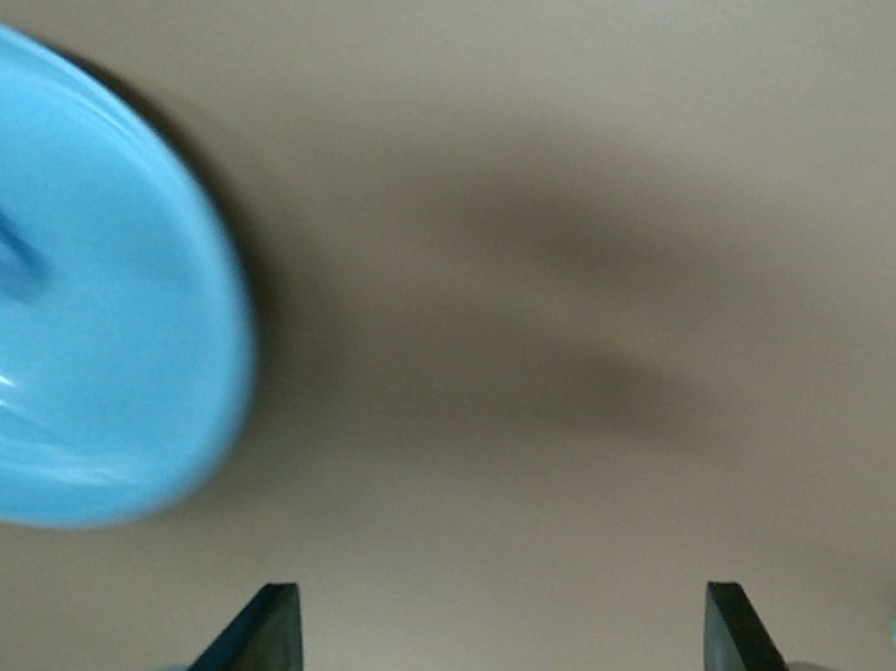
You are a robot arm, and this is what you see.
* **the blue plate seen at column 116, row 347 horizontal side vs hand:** left
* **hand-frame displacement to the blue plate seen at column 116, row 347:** left 164 mm; up 48 mm; forward 117 mm
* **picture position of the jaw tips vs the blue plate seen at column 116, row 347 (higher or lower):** lower
